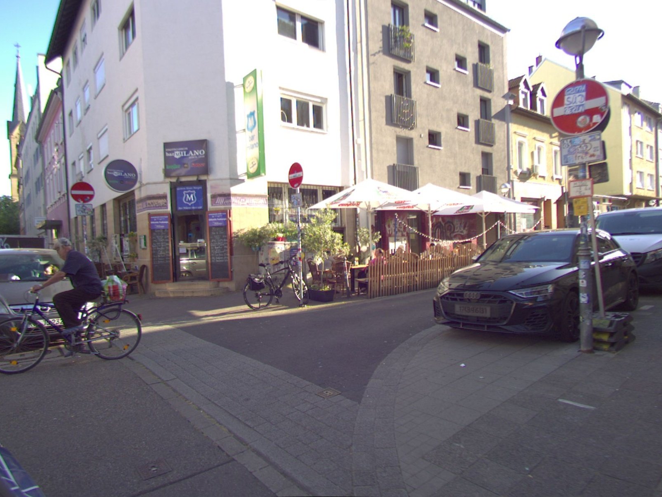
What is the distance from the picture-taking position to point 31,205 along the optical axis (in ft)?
159

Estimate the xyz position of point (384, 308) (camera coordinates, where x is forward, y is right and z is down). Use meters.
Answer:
(8.37, 1.07, 1.17)

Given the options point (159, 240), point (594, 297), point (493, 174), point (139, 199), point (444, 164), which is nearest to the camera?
point (594, 297)

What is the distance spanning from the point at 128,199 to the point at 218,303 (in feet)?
25.7

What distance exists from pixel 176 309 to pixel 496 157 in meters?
18.7

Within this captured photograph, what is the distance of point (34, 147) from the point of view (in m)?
42.9

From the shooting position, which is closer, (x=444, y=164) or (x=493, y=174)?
(x=444, y=164)

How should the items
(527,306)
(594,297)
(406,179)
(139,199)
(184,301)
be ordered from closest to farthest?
(527,306), (594,297), (184,301), (139,199), (406,179)

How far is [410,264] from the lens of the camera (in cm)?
1127

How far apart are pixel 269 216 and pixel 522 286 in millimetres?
9254

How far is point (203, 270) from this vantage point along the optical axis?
44.3ft

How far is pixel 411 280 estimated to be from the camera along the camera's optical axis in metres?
13.1

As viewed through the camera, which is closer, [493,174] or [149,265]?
[149,265]

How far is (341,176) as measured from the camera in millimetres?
15115

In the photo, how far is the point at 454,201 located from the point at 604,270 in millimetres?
8469

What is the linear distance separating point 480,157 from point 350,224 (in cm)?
976

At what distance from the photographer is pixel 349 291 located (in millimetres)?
10516

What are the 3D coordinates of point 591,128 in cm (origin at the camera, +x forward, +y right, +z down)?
(466, 291, -131)

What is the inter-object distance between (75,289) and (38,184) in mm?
45883

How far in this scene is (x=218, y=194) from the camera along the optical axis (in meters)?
12.3

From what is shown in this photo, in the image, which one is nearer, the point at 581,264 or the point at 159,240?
the point at 581,264

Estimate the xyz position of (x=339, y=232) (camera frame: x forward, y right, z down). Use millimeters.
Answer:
(9854, 203, -368)

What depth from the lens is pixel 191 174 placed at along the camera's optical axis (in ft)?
40.3
